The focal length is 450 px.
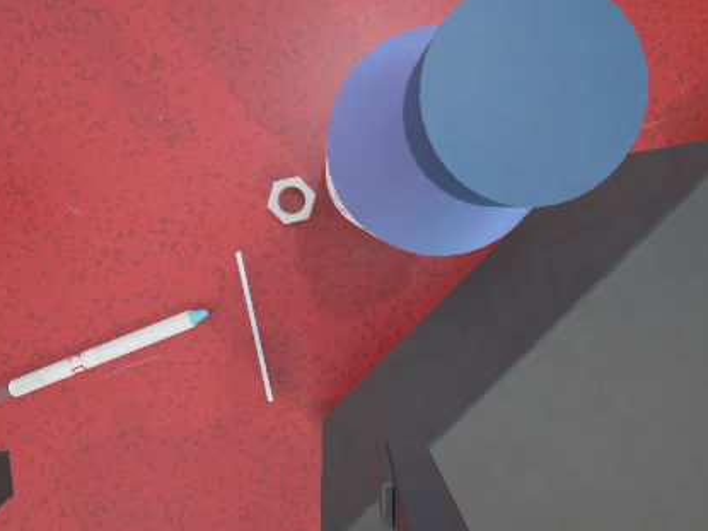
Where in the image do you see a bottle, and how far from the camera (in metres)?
(487, 115), 0.059 metres

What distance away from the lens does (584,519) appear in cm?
14.4

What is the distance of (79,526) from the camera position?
224mm

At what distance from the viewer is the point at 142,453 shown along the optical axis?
0.221 meters

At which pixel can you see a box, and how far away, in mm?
(589, 383), 138 mm

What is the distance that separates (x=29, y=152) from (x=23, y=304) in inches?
2.80

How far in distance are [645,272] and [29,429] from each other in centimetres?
26.6

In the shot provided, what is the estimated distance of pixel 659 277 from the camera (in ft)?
0.444

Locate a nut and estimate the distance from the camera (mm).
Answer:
(277, 200), 200 mm

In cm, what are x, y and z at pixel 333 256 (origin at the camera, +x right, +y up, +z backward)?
(-1.0, 0.5, -21.5)

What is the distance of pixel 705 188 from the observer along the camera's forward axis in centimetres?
13.3

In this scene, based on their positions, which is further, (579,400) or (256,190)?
(256,190)

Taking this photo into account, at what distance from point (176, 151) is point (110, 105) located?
36 millimetres

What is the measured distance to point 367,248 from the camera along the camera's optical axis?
215mm

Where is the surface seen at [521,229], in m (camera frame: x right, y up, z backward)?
(0.076, 0.017, -0.210)

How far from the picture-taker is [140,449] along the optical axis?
0.221 meters

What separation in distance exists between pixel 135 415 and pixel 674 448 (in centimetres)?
21.6

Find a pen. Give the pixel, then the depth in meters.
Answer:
(96, 355), 0.205 meters

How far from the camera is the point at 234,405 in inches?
8.71

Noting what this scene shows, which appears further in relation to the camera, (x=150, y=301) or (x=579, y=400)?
(x=150, y=301)
